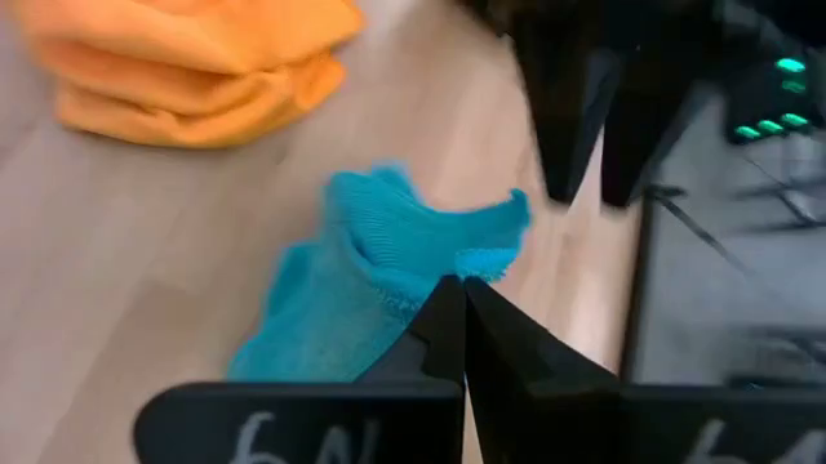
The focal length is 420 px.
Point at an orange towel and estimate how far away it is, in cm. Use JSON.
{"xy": [187, 72], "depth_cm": 28.7}
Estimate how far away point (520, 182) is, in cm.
48.8
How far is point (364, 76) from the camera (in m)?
0.39
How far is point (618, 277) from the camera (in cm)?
56.9
